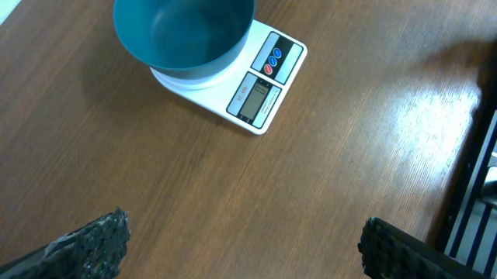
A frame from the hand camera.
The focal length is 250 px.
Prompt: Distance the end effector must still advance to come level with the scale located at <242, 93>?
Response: approx. 0.276 m

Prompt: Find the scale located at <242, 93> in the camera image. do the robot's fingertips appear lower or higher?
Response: lower

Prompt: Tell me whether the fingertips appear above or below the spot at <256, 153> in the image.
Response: below

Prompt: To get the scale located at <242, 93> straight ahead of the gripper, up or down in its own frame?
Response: down

